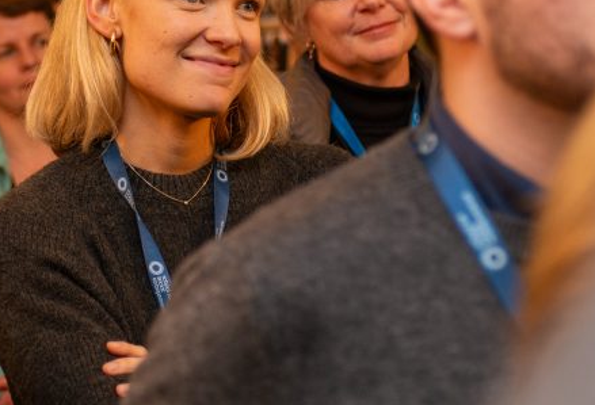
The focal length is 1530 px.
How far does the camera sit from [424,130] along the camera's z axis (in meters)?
1.56

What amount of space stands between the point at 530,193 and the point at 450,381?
24cm

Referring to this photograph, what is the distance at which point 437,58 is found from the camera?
1.69 m

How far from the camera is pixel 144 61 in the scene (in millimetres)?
2610

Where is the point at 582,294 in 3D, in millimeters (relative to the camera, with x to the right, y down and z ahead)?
(110, 35, 612)

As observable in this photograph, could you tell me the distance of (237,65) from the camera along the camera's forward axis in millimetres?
2651

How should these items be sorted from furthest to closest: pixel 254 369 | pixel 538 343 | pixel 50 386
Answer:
pixel 50 386
pixel 254 369
pixel 538 343

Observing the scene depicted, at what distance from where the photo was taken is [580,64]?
1.51 meters

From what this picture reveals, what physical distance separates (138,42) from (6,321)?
54 centimetres

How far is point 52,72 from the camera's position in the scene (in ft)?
8.84

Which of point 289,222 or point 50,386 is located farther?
point 50,386

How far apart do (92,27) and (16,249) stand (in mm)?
476

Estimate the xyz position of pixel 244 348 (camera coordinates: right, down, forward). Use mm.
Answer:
(-47, 129, 1367)

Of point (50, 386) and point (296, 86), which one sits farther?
point (296, 86)

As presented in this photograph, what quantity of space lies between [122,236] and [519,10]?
1.10m

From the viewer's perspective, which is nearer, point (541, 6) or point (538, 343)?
point (538, 343)

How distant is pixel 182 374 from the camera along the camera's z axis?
1386 mm

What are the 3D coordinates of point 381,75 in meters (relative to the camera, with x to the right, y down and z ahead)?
(0.18, -0.27, 3.27)

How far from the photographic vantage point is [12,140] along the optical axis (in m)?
3.88

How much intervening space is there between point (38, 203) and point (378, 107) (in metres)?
1.02

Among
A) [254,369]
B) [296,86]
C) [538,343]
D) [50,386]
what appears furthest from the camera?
[296,86]

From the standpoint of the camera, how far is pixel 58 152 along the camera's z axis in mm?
2649

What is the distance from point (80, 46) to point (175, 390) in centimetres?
140
